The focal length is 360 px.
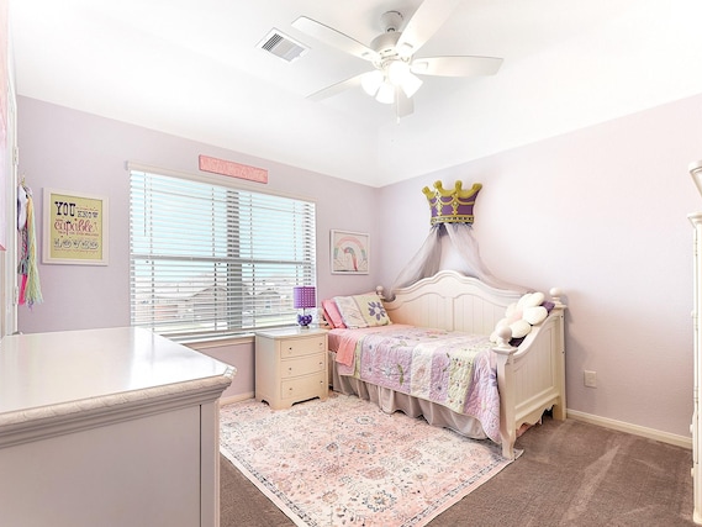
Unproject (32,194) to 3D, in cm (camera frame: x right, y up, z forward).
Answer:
(-208, 45, 227)

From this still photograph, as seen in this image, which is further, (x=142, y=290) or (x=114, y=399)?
(x=142, y=290)

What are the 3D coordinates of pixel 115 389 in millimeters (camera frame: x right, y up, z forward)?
(-422, -225, 626)

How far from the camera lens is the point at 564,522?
1.65 meters

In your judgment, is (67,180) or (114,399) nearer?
(114,399)

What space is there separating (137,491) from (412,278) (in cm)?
352

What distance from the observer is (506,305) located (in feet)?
10.4

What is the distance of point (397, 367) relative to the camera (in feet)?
9.45

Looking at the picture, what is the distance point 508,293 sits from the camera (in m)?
3.16

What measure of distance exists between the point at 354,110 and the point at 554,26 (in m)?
1.76

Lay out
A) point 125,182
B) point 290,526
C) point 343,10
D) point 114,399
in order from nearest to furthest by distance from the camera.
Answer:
point 114,399, point 290,526, point 343,10, point 125,182

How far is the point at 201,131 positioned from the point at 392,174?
7.27ft

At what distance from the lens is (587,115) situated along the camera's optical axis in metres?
2.85

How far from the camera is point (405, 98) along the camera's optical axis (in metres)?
2.40

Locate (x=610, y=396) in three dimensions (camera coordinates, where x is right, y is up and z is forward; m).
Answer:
(1.94, -1.00, 2.75)

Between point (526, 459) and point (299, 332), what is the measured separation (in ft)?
6.37

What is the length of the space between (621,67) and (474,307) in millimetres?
2126

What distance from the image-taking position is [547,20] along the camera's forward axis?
2.41 meters

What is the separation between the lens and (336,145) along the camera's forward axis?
3.88 meters

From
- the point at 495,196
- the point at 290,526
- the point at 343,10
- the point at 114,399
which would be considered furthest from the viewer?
the point at 495,196

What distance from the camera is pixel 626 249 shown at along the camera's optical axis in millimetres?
2702

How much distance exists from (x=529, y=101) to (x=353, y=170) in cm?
190

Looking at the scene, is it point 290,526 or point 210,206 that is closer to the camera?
point 290,526
